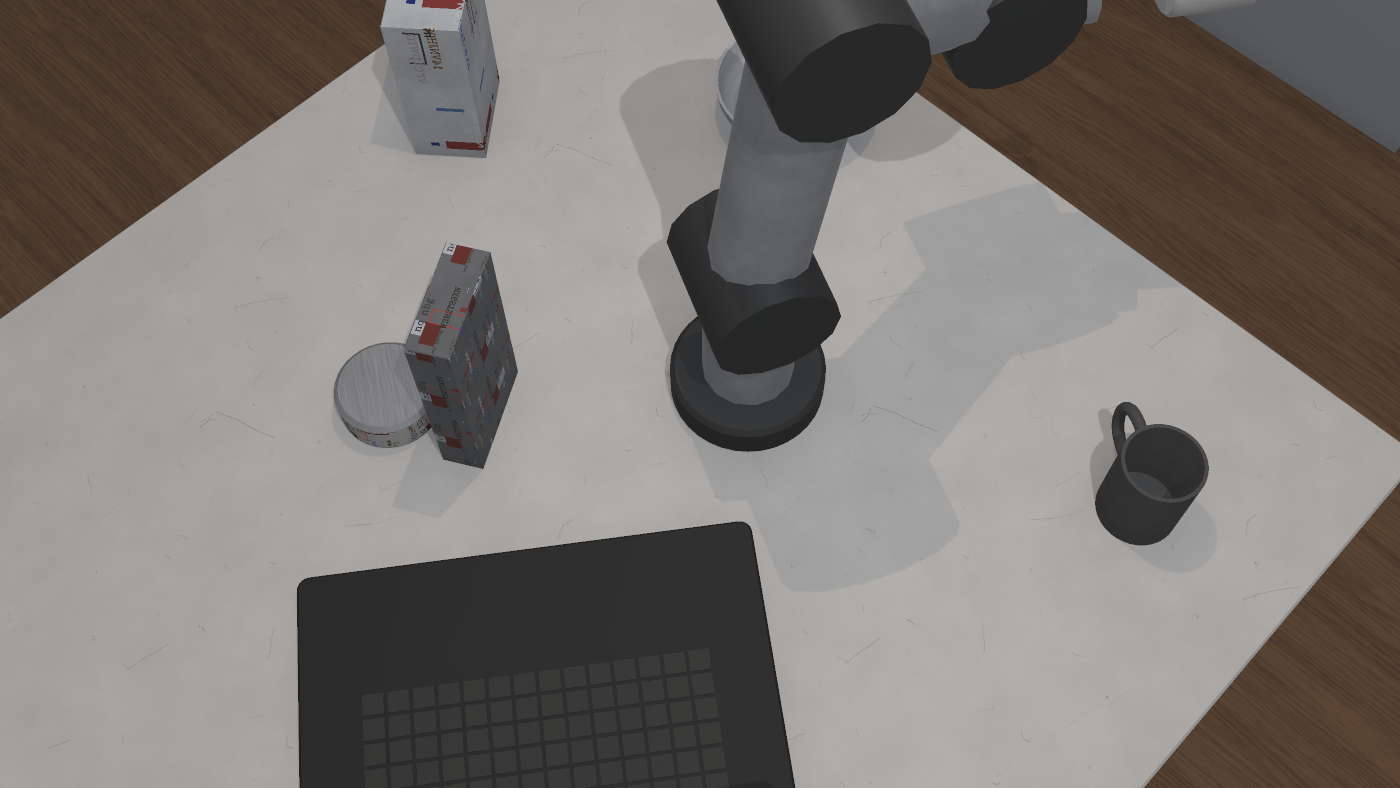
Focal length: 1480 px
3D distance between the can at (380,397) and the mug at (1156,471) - 632 millimetres
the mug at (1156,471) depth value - 1197 millimetres
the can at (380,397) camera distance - 1208 millimetres
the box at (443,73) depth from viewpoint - 1261 millimetres
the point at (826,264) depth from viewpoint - 1309 millimetres
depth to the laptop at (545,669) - 1125 millimetres
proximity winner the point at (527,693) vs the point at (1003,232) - The point at (527,693)
